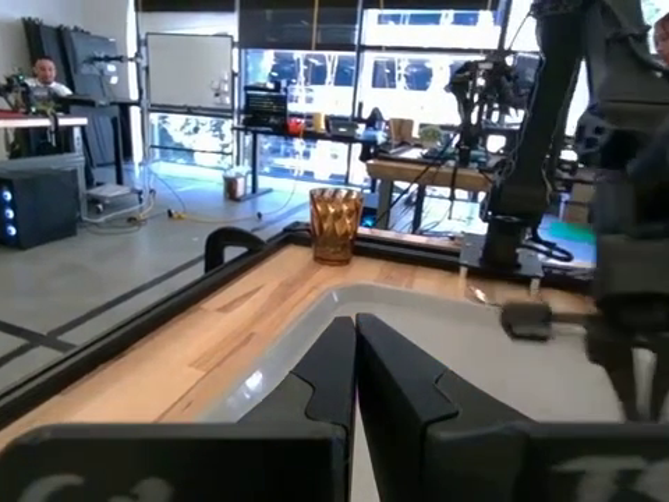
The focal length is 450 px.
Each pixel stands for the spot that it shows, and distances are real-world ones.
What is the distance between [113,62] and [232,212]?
1.748 m

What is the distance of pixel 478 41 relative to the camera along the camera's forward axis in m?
3.900

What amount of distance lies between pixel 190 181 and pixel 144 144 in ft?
2.353

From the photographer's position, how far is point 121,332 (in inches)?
17.53

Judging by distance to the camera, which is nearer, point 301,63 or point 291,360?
point 291,360

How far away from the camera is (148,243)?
11.058ft

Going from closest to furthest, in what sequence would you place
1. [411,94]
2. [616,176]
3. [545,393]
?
[616,176] → [545,393] → [411,94]

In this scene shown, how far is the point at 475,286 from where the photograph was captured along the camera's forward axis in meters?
0.689

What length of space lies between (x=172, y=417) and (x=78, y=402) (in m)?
0.084

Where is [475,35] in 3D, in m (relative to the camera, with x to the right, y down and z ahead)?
(1.195, -1.827, 3.896)

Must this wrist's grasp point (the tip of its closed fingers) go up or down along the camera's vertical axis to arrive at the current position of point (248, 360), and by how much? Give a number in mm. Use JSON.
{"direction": "down", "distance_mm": 89}

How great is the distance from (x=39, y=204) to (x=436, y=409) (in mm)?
3755

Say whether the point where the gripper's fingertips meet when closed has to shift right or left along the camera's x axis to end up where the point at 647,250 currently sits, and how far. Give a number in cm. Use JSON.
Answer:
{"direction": "right", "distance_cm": 19.3}

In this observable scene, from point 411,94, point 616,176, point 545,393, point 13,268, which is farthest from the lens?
point 411,94

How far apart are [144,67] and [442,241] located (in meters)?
4.049

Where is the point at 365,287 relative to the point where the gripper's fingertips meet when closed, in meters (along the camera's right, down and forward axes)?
(0.036, 0.029, 0.494)

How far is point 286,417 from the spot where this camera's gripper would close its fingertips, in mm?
52

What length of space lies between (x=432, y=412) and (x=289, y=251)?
720 millimetres

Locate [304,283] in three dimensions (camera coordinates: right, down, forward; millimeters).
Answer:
(-44, 47, 645)

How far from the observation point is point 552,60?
1.849 feet

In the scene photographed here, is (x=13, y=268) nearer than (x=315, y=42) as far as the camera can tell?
Yes

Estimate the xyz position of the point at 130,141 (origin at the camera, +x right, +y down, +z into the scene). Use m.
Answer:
(-1.961, -1.049, 4.228)

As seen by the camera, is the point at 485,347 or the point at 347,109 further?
the point at 347,109

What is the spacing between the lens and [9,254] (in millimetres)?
2951

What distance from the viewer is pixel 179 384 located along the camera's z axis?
0.399 meters

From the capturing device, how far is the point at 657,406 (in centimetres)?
30.0

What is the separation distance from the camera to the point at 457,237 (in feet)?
2.917
